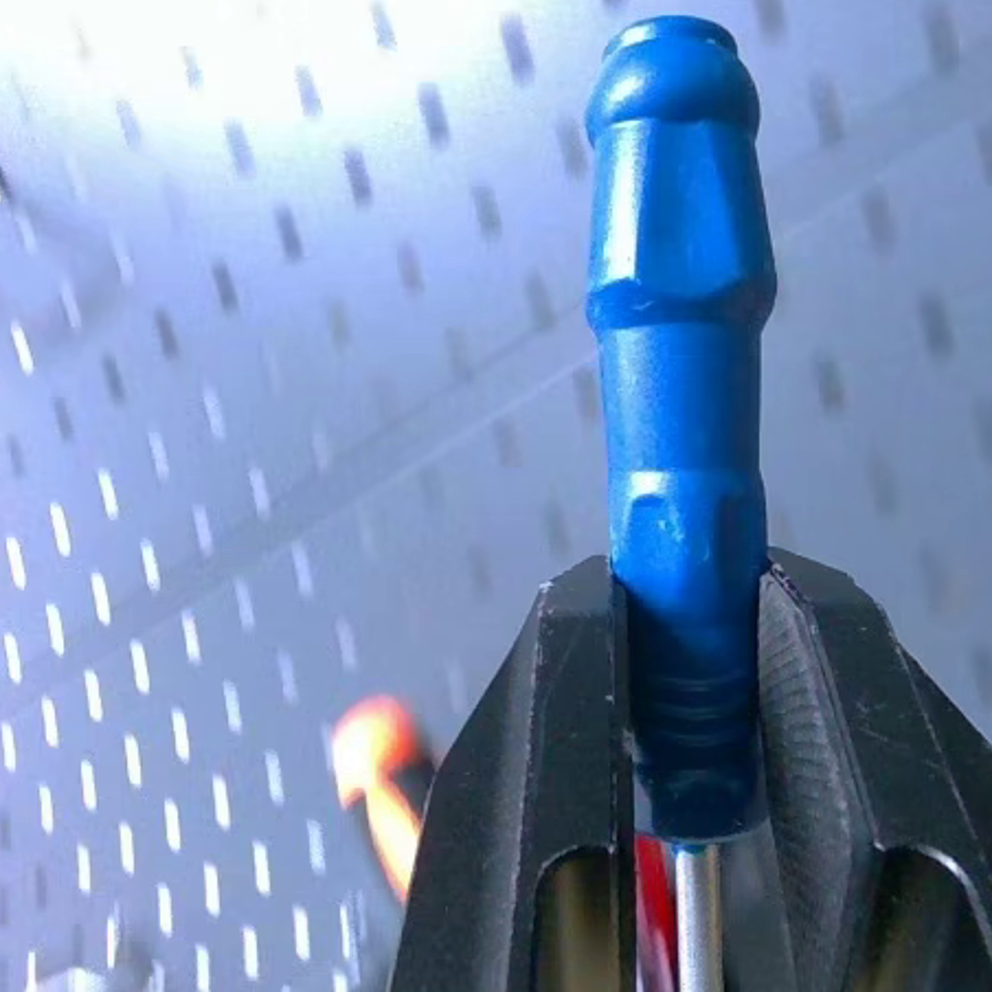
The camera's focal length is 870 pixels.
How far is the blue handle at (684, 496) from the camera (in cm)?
9.4
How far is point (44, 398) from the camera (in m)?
0.277
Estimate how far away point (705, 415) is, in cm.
9.1
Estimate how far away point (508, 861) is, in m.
0.060
